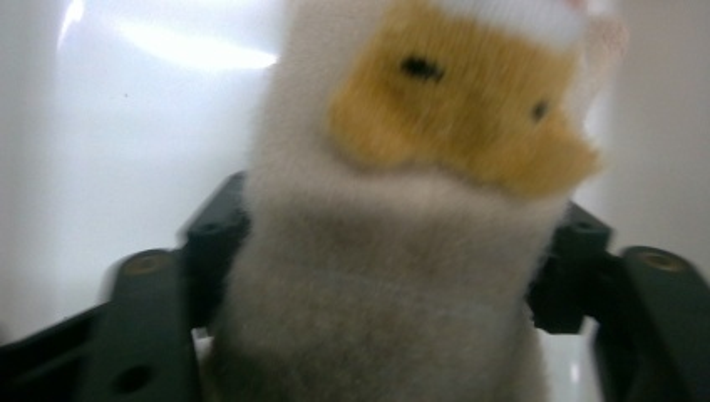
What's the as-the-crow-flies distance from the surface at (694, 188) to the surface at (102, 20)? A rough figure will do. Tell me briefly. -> About 226 mm apart.
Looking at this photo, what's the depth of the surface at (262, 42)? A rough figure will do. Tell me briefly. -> Depth: 120 mm.
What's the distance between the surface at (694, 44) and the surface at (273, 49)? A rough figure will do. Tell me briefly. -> The distance is about 168 mm.
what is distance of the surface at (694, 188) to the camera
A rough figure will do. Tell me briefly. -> Looks like 148 mm.
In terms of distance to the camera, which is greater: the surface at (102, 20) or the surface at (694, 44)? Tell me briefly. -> The surface at (694, 44) sits farther back.
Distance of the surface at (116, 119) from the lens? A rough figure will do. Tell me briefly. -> Somewhere near 111 mm.
